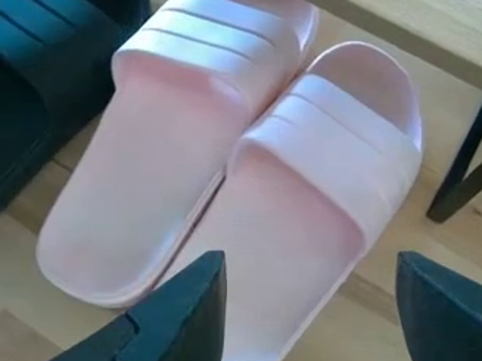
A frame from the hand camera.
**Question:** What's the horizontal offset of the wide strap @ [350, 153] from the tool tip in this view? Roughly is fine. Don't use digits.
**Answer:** Twenty-eight millimetres to the right.

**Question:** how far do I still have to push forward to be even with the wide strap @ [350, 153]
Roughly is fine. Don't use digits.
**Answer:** One hundred fifty-nine millimetres.

